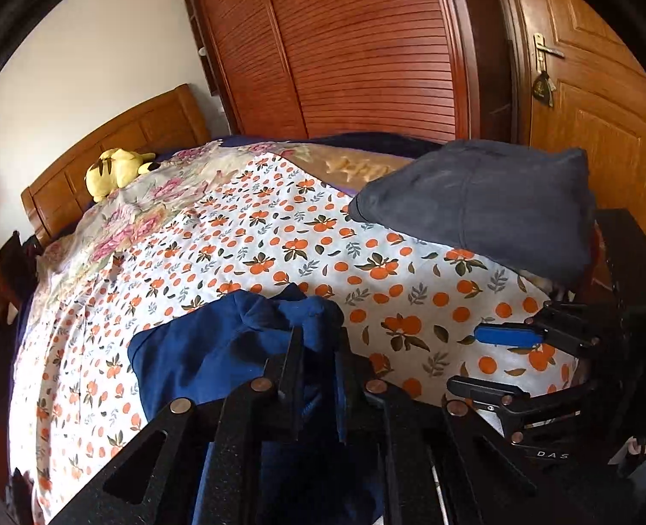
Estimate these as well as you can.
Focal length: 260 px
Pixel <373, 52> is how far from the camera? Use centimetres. 59 cm
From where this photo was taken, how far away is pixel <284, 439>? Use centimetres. 7 cm
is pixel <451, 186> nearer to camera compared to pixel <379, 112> yep
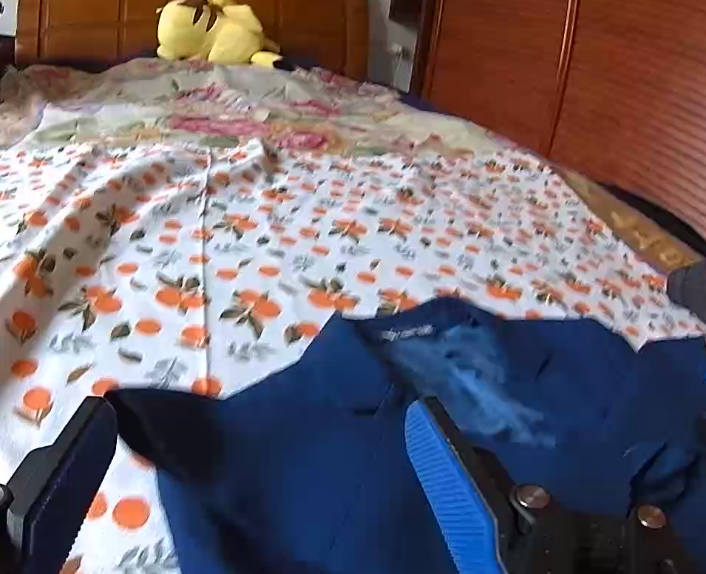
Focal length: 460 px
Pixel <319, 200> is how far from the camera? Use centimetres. 61 cm
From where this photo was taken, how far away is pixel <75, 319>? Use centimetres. 31 cm
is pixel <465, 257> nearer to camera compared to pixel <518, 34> yep
